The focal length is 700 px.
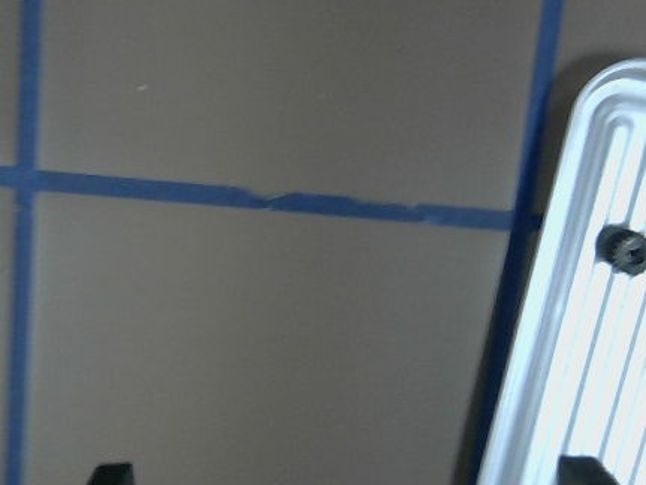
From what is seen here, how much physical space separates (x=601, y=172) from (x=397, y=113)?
0.102 metres

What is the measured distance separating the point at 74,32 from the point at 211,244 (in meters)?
0.117

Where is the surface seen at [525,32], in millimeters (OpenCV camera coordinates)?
(93, -97, 322)

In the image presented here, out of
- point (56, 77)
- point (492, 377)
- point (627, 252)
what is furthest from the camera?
point (492, 377)

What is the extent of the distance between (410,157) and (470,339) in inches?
3.80

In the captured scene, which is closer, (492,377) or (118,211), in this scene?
(118,211)

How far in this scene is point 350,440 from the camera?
36.2 centimetres

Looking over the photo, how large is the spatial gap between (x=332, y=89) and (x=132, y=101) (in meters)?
0.093

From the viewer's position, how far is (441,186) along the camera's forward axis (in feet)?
1.102

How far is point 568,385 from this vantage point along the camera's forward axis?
360 mm

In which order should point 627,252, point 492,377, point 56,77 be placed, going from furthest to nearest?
1. point 492,377
2. point 627,252
3. point 56,77

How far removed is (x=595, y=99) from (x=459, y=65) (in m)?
0.066

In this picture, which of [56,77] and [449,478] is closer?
[56,77]

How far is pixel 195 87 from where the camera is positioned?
31.9cm

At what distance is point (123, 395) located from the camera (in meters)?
0.350

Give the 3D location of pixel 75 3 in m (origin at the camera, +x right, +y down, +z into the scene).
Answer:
(-0.112, -0.108, 0.308)

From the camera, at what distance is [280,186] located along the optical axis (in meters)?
0.331

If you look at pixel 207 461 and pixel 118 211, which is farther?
pixel 207 461

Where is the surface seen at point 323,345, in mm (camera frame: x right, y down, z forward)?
(0, 51, 350)

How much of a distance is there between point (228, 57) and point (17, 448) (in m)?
0.225

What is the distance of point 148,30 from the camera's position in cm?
31.2

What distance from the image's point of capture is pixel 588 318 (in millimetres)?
353

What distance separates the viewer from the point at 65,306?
1.110ft
